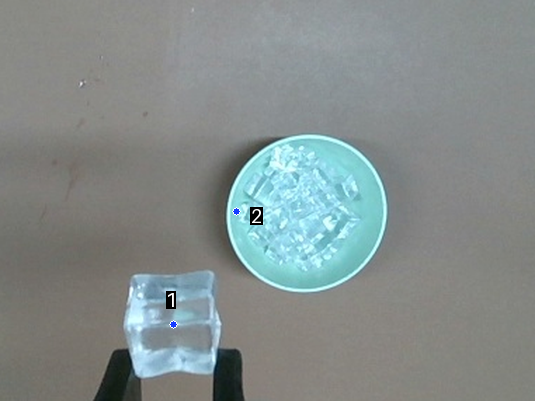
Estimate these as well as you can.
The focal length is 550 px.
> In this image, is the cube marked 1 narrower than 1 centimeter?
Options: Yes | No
No
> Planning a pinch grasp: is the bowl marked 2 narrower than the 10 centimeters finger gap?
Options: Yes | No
No
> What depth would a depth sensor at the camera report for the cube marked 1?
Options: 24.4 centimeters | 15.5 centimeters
15.5 centimeters
